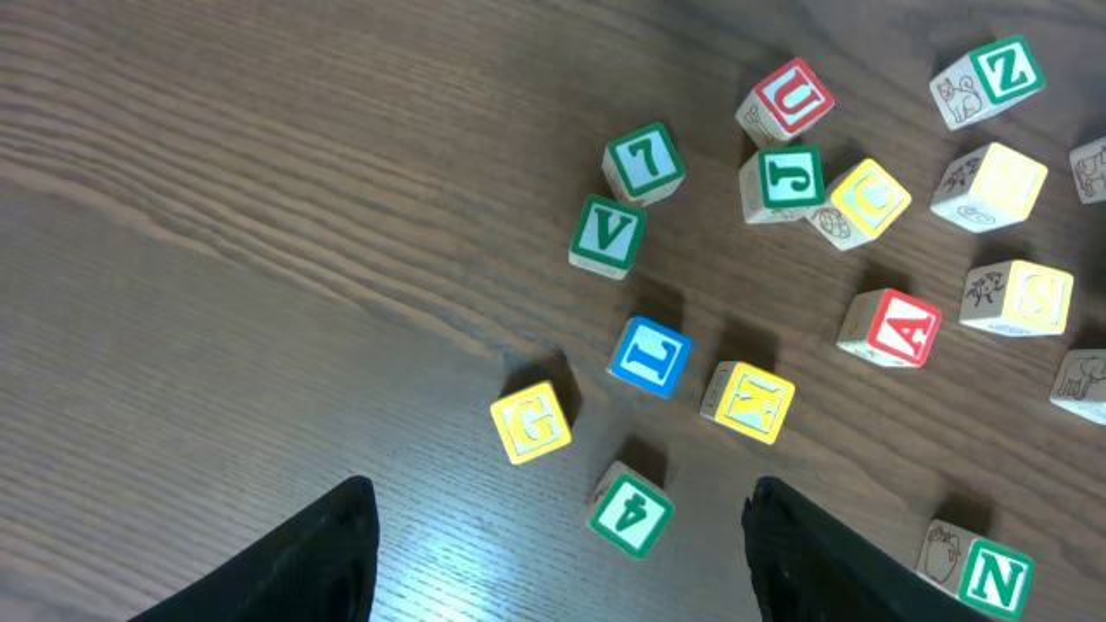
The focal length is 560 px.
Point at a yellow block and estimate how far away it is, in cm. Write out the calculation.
Pixel: (531, 424)
Edges: (499, 435), (560, 411)
Apparent size = √((560 - 499)² + (435 - 411)²) = 66 px
Real size ≈ 3.0 cm
Distance = focal length × real size / apparent size = 560 × 3.0 / 66 = 25.5 cm
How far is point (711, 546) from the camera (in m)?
0.283
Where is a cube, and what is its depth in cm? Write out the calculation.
Pixel: (992, 78)
Edges: (971, 52), (1000, 110)
Apparent size = √((1000 - 971)² + (110 - 52)²) = 65 px
Real size ≈ 3.2 cm
Distance = focal length × real size / apparent size = 560 × 3.2 / 65 = 27.6 cm
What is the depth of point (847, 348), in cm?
28.7
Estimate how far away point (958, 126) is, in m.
0.296
